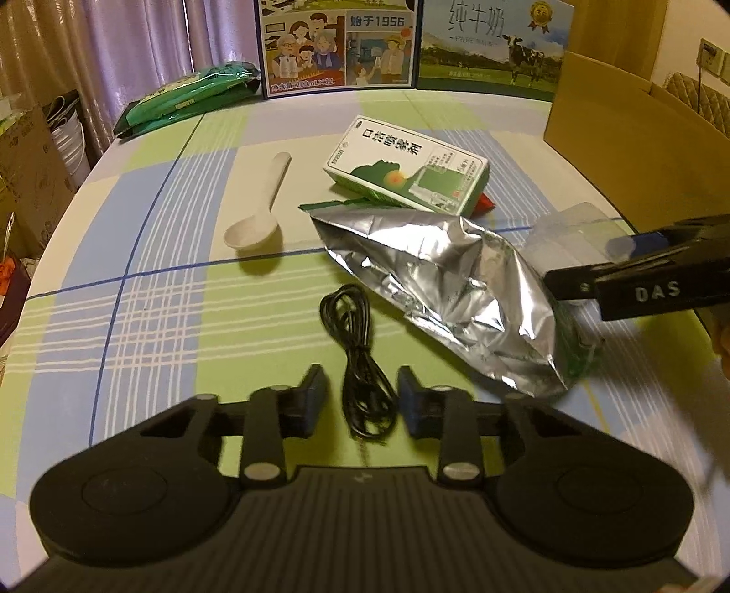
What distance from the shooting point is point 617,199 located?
27.4 cm

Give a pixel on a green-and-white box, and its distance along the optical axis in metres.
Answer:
[406, 166], 0.228 metres

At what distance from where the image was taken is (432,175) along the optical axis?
0.221 meters

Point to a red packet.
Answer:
(487, 203)

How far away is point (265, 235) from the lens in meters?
0.210

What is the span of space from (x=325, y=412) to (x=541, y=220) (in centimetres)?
23.2

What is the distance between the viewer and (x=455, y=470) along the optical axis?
6.1 centimetres

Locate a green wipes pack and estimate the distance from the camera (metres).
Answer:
[191, 95], 0.365 metres

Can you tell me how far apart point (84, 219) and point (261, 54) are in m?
0.304

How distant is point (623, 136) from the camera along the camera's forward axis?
0.237 meters

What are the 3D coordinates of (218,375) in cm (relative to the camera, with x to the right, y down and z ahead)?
(-7.9, 4.5, 17.0)

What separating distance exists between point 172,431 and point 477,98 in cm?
54.3

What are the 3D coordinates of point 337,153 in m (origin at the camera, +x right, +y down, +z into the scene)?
(-0.019, -0.108, 0.250)

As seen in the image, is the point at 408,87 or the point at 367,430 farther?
the point at 408,87

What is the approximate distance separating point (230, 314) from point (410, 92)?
1.373ft

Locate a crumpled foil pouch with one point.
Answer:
[447, 293]

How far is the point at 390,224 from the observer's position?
18.4cm

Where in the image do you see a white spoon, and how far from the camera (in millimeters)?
(260,214), 248 millimeters

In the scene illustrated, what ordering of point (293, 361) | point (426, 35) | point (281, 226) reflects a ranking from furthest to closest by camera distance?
point (426, 35) > point (281, 226) > point (293, 361)

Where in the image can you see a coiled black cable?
(360,366)

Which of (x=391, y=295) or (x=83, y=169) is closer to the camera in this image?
(x=391, y=295)

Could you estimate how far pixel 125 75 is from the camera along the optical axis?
0.917m

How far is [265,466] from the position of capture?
2.44 inches
